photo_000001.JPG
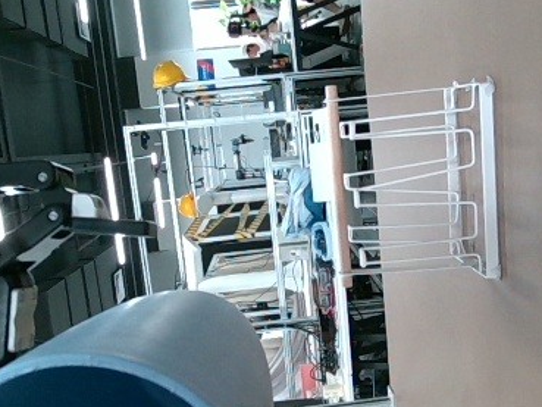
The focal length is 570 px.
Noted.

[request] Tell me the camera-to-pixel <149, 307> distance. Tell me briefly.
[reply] Maybe 0.163 meters.
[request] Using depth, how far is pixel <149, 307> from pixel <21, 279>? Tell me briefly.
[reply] That's roughly 0.162 meters.
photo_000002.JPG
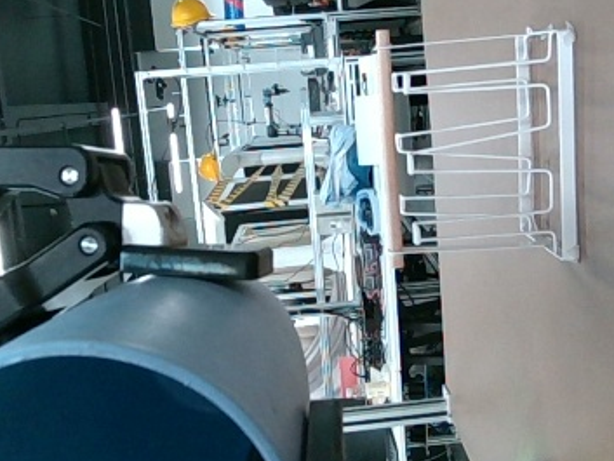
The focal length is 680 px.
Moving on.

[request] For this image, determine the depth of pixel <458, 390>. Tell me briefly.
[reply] I'd say 1.445 meters.
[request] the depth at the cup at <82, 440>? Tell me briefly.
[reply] The cup at <82, 440> sits about 0.187 meters away.
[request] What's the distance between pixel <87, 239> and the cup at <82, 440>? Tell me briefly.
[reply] That's roughly 0.068 meters.
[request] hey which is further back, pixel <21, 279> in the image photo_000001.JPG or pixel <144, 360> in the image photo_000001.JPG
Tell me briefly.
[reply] I think pixel <21, 279> in the image photo_000001.JPG.
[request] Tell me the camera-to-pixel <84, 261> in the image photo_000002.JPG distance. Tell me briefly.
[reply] Depth: 0.225 meters.
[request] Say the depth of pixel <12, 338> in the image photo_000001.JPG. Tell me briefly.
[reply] That's 0.285 meters.
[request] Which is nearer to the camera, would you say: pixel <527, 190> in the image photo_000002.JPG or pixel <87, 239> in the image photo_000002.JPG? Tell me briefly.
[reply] Pixel <87, 239> in the image photo_000002.JPG is closer to the camera.
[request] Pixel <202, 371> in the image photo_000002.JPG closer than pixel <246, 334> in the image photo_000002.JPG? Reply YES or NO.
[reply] YES
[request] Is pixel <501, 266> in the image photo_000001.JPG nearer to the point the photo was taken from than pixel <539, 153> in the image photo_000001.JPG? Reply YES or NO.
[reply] NO
